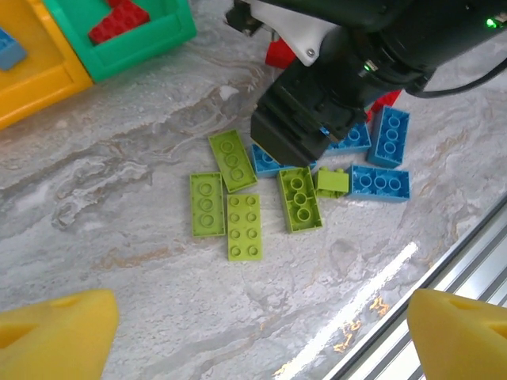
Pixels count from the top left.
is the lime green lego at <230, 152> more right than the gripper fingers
No.
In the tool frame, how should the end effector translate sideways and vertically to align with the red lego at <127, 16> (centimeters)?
The alignment correction needed for the red lego at <127, 16> in the tool frame is 14.7 centimeters left and 9.9 centimeters up.
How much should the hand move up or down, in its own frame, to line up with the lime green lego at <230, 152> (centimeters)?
For the arm to point straight at the lime green lego at <230, 152>, its up/down shift in the end effector's frame is 3.3 centimeters down.
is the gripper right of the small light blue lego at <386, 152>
No.
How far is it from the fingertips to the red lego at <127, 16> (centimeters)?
It's 36.3 centimeters.
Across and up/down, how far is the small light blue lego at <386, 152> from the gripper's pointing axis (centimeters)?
The sideways and vertical offset from the gripper's axis to the small light blue lego at <386, 152> is 13.4 centimeters right and 3.5 centimeters down.
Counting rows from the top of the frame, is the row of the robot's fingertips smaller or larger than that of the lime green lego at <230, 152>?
The row number is larger for the robot's fingertips.
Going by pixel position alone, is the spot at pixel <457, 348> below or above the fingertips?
In the picture, the spot at pixel <457, 348> is below the fingertips.
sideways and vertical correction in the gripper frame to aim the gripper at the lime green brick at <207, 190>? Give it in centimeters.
To center the lime green brick at <207, 190> on the tool axis, the gripper moves 5.5 centimeters left and 6.4 centimeters down.
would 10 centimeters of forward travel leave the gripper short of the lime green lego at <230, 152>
Yes.
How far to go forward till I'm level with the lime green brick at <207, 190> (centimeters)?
Something like 21.5 centimeters.
